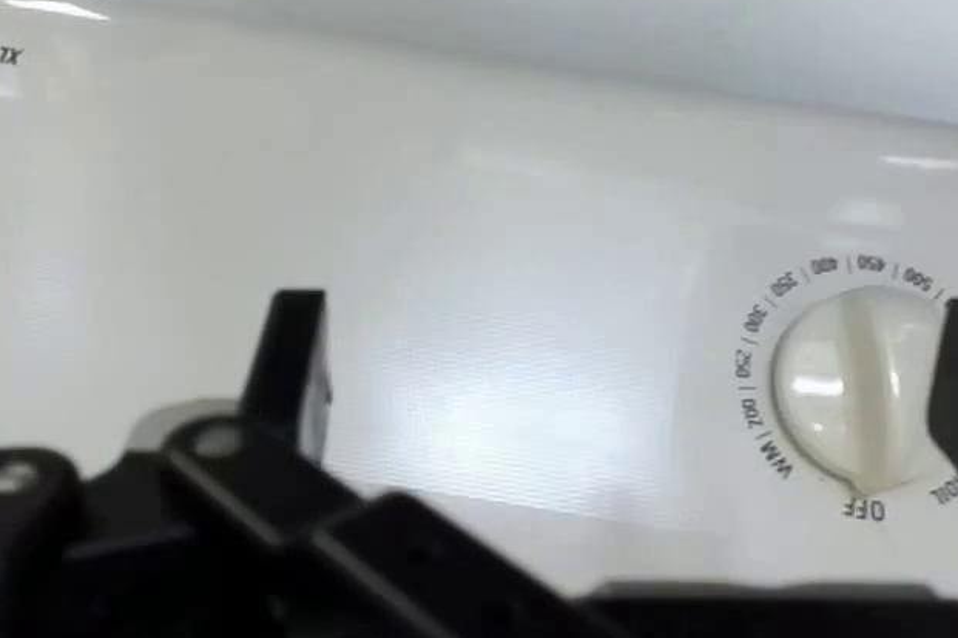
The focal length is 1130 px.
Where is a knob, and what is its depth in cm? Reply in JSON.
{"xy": [856, 382], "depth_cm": 29.2}
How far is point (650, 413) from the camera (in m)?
0.300
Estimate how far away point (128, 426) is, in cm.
29.8
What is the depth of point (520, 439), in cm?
29.8
